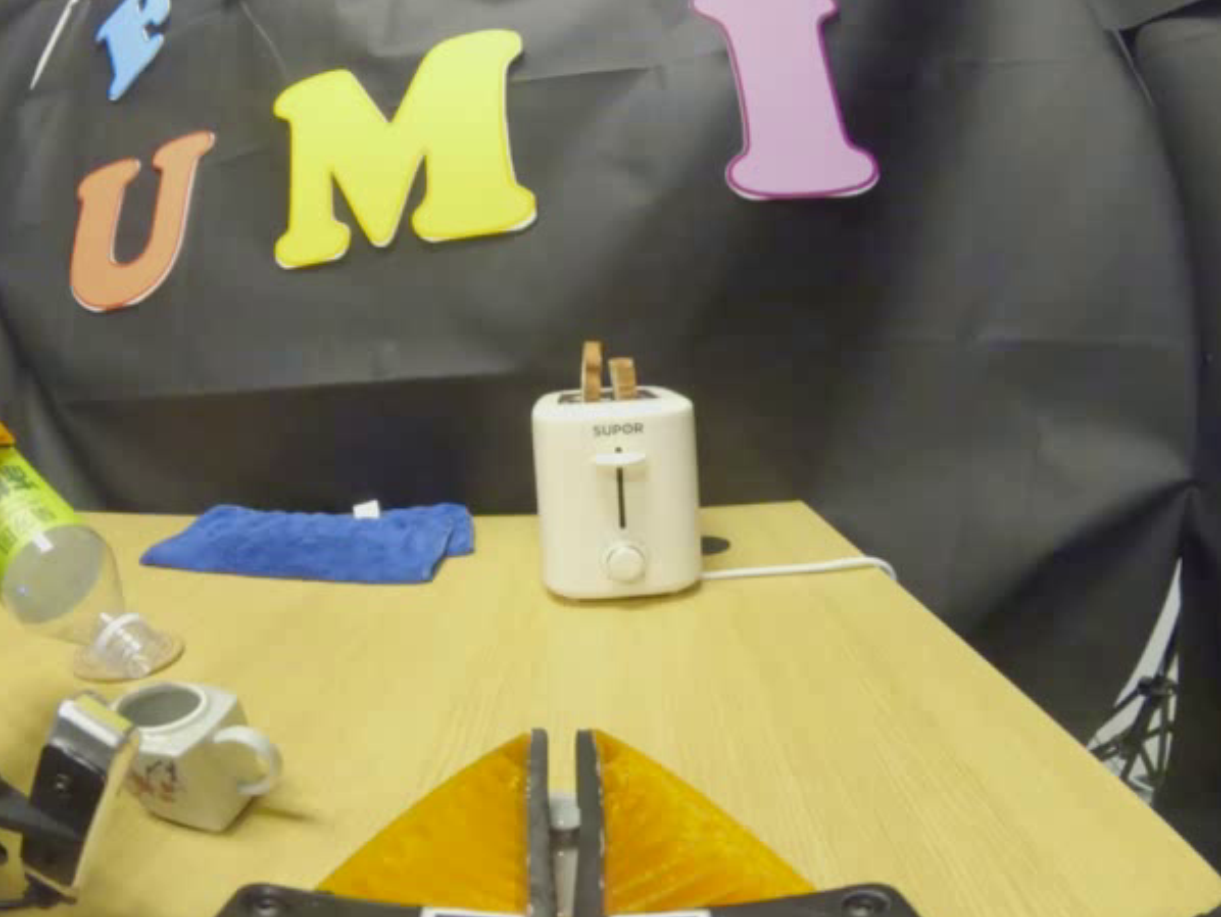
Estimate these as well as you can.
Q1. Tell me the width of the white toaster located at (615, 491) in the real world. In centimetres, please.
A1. 12.2 centimetres

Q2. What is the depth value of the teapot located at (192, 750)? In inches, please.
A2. 8.4 inches

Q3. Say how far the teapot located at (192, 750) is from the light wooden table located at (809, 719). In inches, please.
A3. 11.4 inches

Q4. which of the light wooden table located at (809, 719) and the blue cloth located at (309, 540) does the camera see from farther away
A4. the blue cloth

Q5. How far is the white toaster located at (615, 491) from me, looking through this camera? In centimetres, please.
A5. 49.7 centimetres

